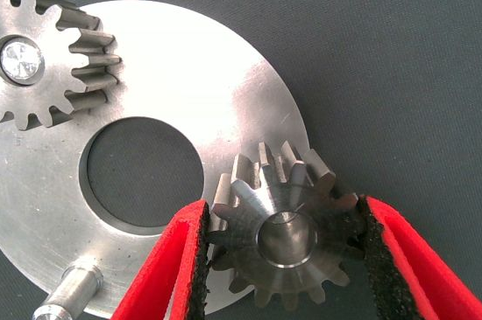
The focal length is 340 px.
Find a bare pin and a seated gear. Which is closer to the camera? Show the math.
Bare pin: at (68, 298), depth ≈ 12.4 cm
Seated gear: at (24, 62), depth ≈ 9.9 cm
Comparison: 9.9 < 12.4
Closer to the camera: seated gear
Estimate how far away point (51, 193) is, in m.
0.134
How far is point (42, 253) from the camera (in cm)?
14.0
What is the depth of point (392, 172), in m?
0.145
